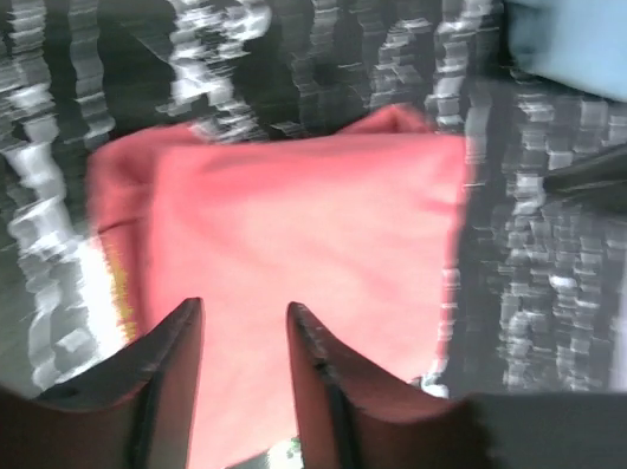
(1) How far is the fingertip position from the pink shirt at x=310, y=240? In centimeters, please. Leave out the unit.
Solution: 13.4
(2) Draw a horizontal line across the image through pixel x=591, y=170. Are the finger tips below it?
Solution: yes
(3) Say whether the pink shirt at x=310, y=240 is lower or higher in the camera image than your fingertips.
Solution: higher
